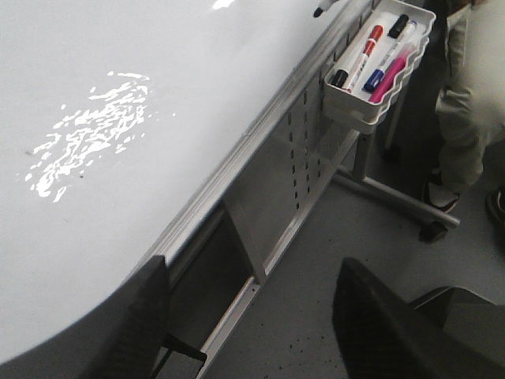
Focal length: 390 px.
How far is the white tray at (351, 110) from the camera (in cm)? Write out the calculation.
Actual size ≈ 9.8 cm
Edge pixels: (349, 44), (407, 82)
Size in pixels = √((407 - 349)² + (82 - 44)²) = 69 px
Depth = focal length × actual size / size in pixels = 390 × 9.8 / 69 = 55.4 cm
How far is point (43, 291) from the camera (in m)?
0.246
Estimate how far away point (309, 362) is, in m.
0.990
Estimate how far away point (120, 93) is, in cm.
27.2
